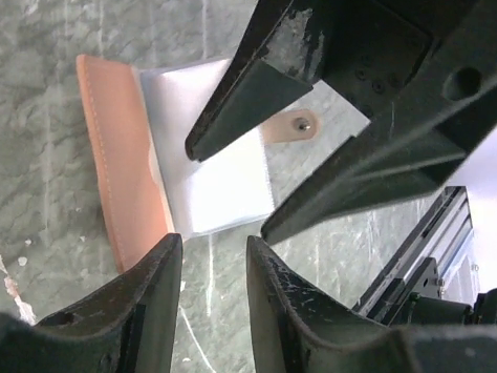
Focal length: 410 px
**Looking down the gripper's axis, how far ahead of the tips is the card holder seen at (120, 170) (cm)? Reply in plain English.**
That'd be 3.8 centimetres.

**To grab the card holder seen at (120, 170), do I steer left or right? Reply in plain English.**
Left, judging by the image.

